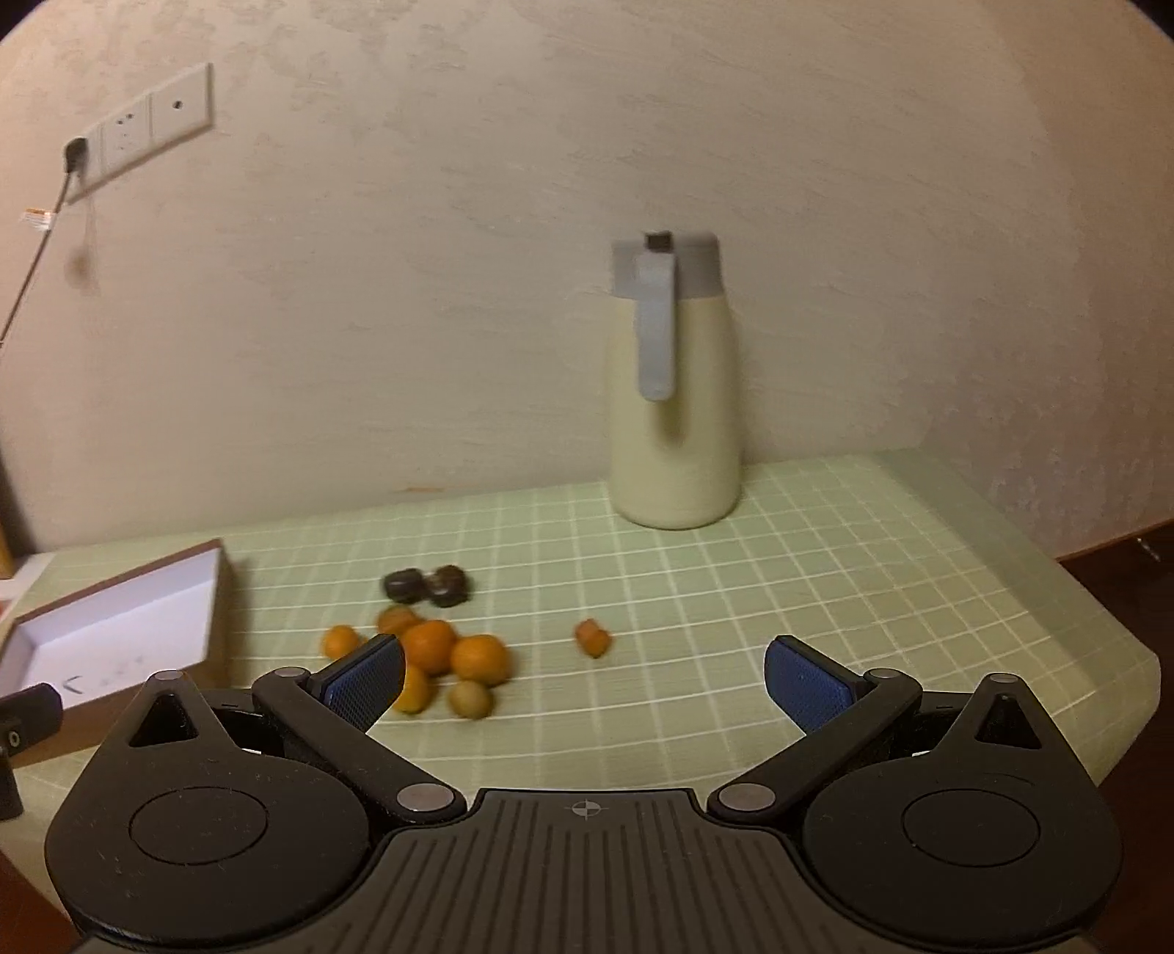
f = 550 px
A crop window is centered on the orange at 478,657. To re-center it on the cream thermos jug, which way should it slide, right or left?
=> right
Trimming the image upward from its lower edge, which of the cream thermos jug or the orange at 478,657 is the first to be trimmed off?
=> the orange
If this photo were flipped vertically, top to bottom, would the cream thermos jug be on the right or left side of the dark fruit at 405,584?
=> right
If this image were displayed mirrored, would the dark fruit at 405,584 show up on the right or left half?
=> right
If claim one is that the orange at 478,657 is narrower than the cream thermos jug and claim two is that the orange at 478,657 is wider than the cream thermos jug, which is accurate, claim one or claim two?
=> claim one
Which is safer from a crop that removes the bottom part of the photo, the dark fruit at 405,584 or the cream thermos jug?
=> the cream thermos jug
